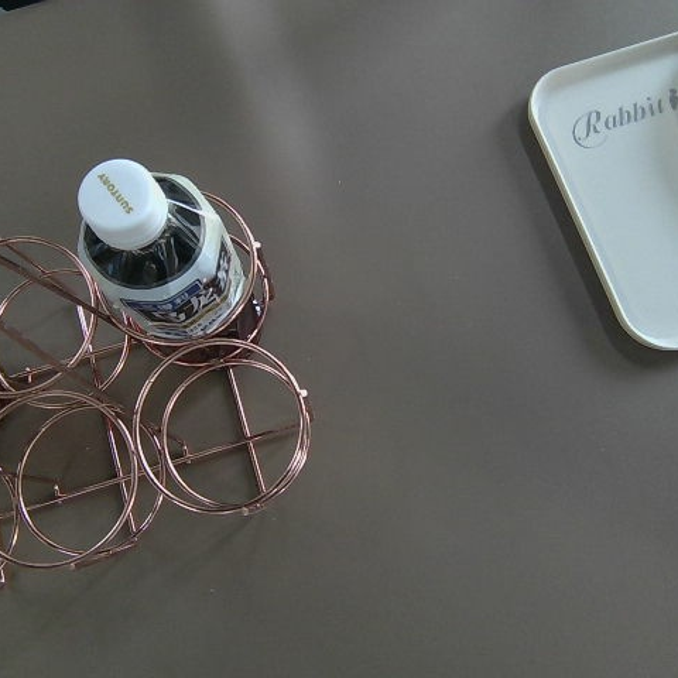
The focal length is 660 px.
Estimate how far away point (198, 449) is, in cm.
43.7
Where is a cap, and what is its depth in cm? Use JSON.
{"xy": [122, 201], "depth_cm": 24.5}
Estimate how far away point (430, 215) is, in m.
0.47
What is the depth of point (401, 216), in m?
0.47
